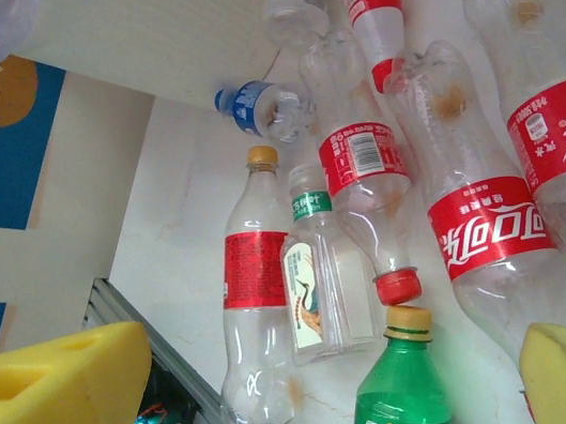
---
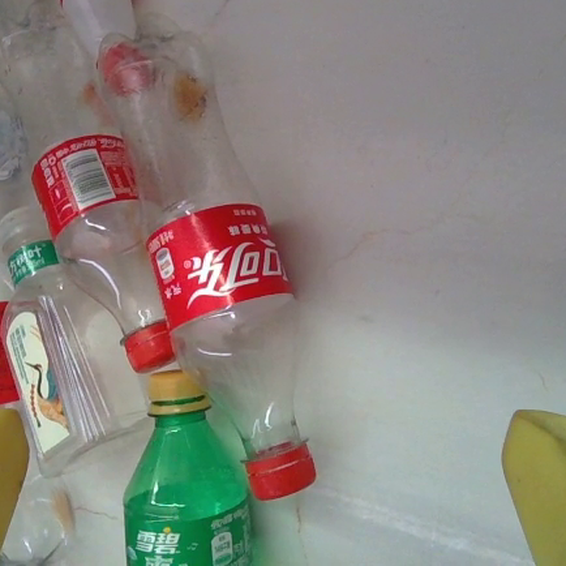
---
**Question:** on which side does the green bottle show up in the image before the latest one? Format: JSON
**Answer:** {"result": "right"}

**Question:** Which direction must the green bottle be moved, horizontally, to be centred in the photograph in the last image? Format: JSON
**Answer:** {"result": "right"}

